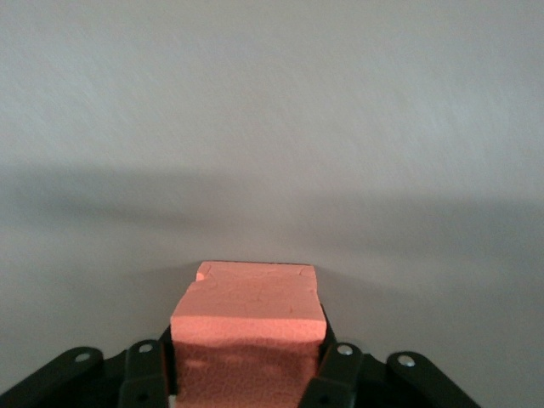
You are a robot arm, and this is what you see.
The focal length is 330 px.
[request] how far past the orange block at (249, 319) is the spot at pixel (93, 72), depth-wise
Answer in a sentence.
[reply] Depth-wise, the spot at pixel (93, 72) exceeds the orange block at (249, 319) by 37mm.
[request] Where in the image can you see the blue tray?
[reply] I can't find the blue tray in this picture.
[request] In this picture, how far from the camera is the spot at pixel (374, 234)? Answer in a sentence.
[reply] Judging by eye, the spot at pixel (374, 234) is 172mm from the camera.
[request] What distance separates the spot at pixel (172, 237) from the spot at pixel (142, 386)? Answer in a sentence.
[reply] As the crow flies, the spot at pixel (172, 237) to the spot at pixel (142, 386) is 91mm.
